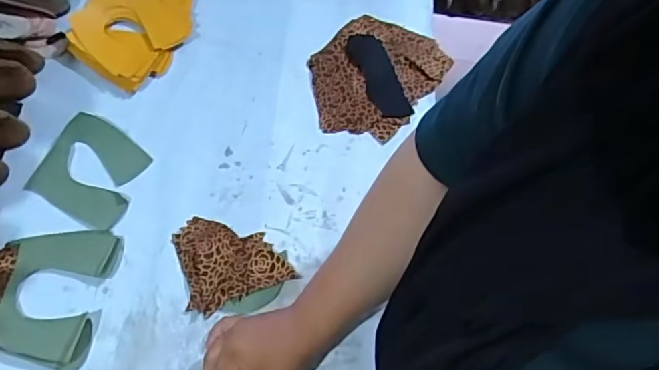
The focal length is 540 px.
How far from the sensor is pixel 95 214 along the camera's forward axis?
26.08 inches

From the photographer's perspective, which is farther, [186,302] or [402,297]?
[186,302]

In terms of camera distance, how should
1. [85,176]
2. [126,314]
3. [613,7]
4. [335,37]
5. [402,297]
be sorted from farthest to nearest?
1. [335,37]
2. [85,176]
3. [126,314]
4. [402,297]
5. [613,7]

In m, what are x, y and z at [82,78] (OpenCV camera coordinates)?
(-0.352, -0.152, 0.763)

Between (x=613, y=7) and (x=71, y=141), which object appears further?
(x=71, y=141)

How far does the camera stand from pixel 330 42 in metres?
0.793

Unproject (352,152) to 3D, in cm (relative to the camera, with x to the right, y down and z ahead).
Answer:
(3.1, -4.3, 71.1)

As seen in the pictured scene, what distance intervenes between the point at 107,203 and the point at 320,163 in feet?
0.897

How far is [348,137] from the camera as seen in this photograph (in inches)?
28.39

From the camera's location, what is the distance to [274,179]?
69.5cm

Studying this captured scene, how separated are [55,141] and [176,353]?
0.333m

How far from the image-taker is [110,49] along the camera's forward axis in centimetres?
75.1

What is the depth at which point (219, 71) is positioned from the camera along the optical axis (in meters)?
0.760

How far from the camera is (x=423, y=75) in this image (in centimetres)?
76.9

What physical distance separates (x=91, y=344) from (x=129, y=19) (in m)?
0.468

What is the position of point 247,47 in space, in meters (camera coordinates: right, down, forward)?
(-0.120, -0.202, 0.785)

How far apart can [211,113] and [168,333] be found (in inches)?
11.54

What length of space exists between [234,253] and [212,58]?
11.71 inches

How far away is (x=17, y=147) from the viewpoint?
71.1cm

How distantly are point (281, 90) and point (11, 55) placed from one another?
0.358 meters

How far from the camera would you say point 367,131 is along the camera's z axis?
2.374 feet

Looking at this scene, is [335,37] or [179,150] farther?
[335,37]

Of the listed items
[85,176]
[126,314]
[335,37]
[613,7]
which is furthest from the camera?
[335,37]
